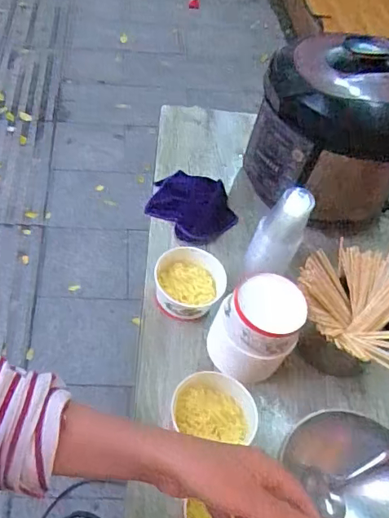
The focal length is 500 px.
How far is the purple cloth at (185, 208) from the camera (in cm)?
92.6
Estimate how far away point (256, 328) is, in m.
0.64
